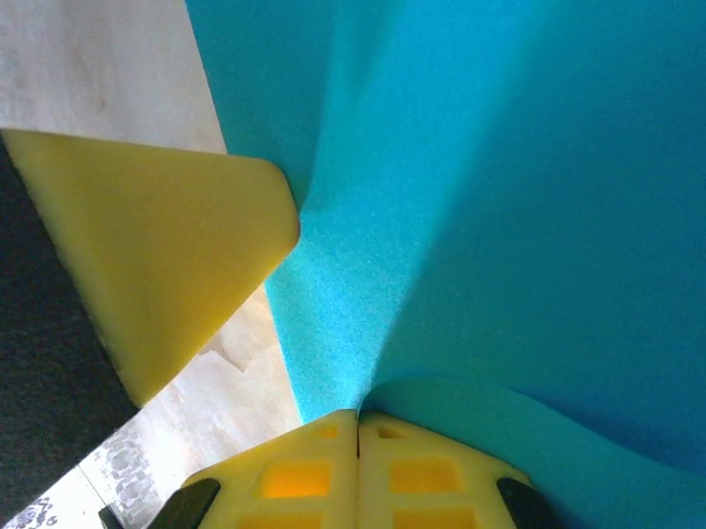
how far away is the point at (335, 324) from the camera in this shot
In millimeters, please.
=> 90 millimeters
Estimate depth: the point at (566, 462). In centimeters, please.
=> 6.2 centimeters
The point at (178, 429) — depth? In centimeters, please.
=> 19.2 centimeters
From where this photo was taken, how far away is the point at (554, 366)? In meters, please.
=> 0.060 meters
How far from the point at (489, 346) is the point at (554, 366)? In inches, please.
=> 0.4 inches
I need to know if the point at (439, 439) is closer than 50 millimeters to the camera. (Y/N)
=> N
